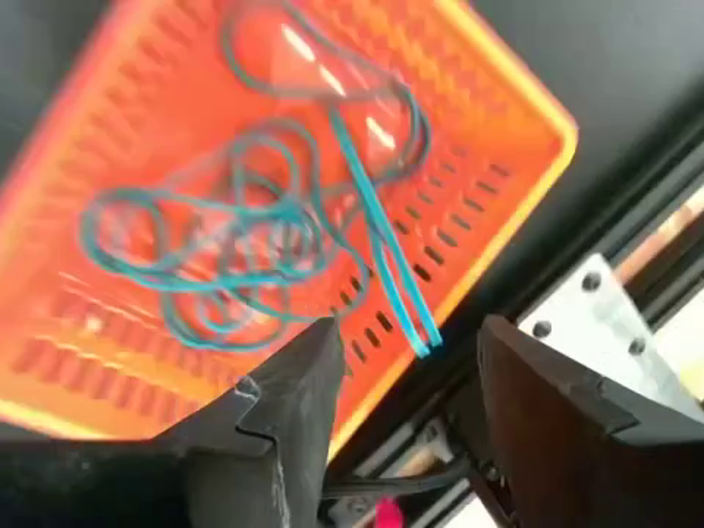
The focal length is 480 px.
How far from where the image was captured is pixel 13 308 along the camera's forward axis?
5.52 inches

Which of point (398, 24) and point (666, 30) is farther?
point (666, 30)

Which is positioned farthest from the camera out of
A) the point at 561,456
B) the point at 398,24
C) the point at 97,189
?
the point at 97,189

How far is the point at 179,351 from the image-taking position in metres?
0.184

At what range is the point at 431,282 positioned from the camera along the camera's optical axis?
0.542 ft

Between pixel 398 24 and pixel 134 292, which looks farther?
pixel 134 292

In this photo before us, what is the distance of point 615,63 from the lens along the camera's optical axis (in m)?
0.199

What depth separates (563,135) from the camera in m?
0.137

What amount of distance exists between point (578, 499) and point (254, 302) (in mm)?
145

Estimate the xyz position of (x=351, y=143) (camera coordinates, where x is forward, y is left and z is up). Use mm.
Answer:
(179, 0, 45)

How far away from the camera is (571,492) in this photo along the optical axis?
0.066 metres

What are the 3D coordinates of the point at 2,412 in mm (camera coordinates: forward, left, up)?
(127, 91, -39)

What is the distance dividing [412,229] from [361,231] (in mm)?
21

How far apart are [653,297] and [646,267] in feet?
0.053

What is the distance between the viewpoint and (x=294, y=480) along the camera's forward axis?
6.6 cm

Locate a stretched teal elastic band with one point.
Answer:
(383,241)

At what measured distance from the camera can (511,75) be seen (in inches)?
4.98

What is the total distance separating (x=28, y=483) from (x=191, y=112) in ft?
0.489
